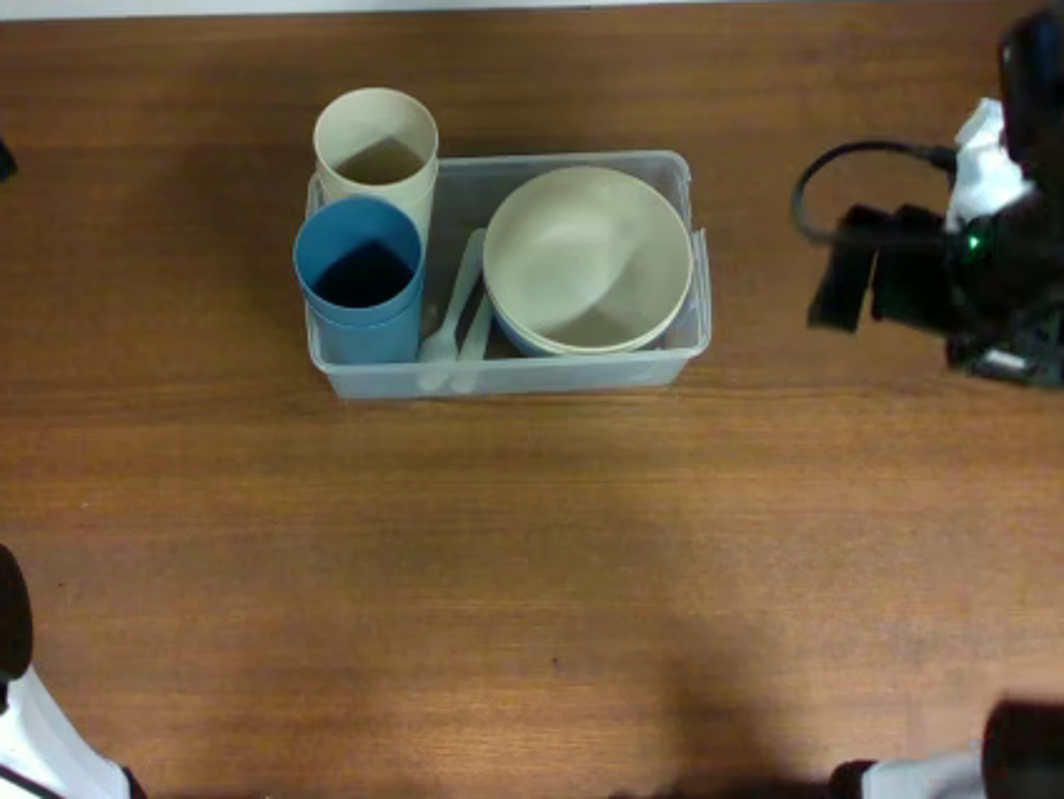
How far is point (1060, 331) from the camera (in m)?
0.601
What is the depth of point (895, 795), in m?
0.650
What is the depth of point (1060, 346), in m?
0.598
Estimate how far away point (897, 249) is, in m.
0.600
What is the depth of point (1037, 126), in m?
0.522
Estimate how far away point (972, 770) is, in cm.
55.8
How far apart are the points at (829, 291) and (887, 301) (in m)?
0.034
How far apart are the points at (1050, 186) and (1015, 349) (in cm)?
15.3
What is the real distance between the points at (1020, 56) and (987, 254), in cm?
9.3
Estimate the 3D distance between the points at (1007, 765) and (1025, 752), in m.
0.018
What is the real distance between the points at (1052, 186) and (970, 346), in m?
0.152
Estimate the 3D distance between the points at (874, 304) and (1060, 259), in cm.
10.4
